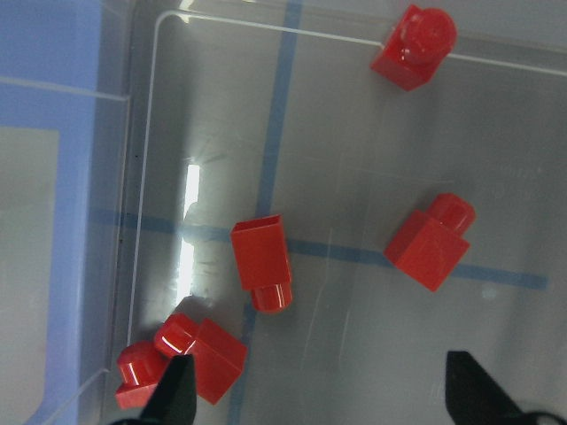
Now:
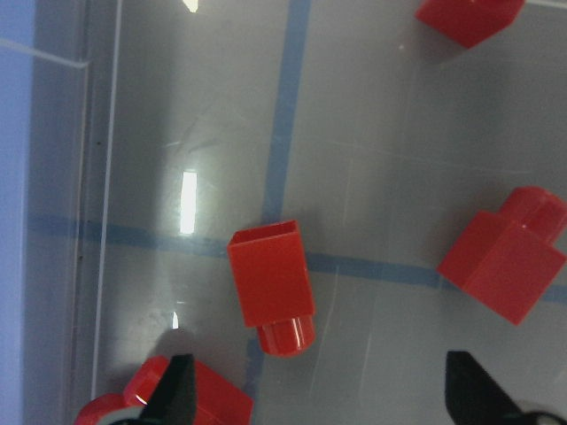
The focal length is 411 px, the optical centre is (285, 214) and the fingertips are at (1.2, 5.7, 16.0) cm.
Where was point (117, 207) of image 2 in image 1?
[149, 203]
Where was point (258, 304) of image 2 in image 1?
[251, 274]
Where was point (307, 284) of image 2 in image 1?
[286, 260]
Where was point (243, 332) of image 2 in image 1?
[240, 297]
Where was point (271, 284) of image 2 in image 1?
[261, 260]
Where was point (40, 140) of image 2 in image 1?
[97, 155]
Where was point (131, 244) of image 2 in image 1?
[159, 231]
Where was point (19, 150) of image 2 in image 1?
[84, 162]
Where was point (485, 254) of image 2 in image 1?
[411, 241]
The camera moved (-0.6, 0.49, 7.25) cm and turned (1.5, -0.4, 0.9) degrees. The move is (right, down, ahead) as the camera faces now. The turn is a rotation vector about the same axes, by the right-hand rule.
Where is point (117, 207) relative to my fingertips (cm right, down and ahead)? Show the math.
Same point in image 1: (149, 203)
Lens distortion: small
Without the rotation = (149, 203) rotated by (-1.5, 0.4, -0.9) degrees = (152, 216)
Shift in x = 152 - 117 = 35 px
Pixels from centre = 152 - 285 = -133 px
Depth = (focal length * move right - pixels from centre * move ahead) / shift = (411 * (-0.6) - (-133) * 7.25) / 35 = (-246.6 - (-964.25)) / 35 = 717.65 / 35 = 20.5 cm
Right of the camera = (x - centre x) * depth / focal length = (117 - 285) * 20.5 / 411 = -8.4 cm
Down from the camera = (y - centre y) * depth / focal length = (207 - 214) * 20.5 / 411 = -0.3 cm
From the fingertips = (right, down, depth) - fingertips = (-8.4, -0.3, 20.5) - (1.2, 5.7, 16.0) = (-9.6, -6.0, 4.5) cm
Would the fingertips close on that exact spot? no
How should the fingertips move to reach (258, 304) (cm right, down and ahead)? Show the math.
Same point in image 1: (251, 274)
Lens distortion: small
Without the rotation = (251, 274) rotated by (-1.5, 0.4, -0.9) degrees = (255, 286)
Shift in y = 286 - 304 = -18 px
Pixels from centre = 286 - 214 = 72 px
Depth = (focal length * move down - pixels from centre * move ahead) / shift = (411 * 0.49 - 72 * 7.25) / (-18) = (201.39 - 522) / (-18) = -320.61 / (-18) = 17.8 cm
Right of the camera = (x - centre x) * depth / focal length = (258 - 285) * 17.8 / 411 = -1.2 cm
Down from the camera = (y - centre y) * depth / focal length = (304 - 214) * 17.8 / 411 = 3.9 cm
From the fingertips = (right, down, depth) - fingertips = (-1.2, 3.9, 17.8) - (1.2, 5.7, 16.0) = (-2.4, -1.8, 1.8) cm
Would the fingertips close on that exact spot? no
